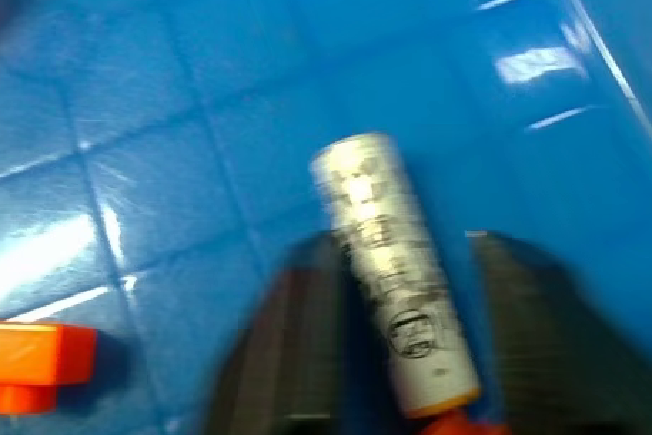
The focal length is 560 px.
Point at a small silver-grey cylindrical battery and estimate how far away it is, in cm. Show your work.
Pixel: (390, 271)
Edge pixels: (346, 137), (448, 410)
Size in pixels = √((448 - 346)² + (410 - 137)²) = 291 px
True size ≈ 5.1 cm
Distance from the camera = focal length · true size / size in pixels = 560 · 5.1 / 291 = 9.8 cm
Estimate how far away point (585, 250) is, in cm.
10.6
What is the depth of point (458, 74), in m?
0.116
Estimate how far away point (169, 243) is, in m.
0.105
